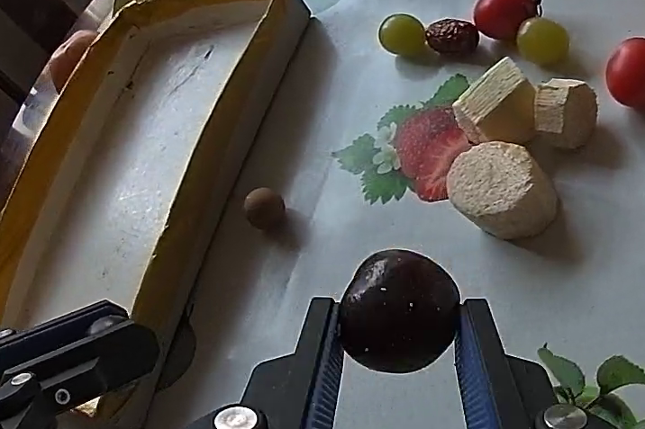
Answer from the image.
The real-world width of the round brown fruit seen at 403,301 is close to 26 mm.
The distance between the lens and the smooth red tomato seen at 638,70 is 219 mm.
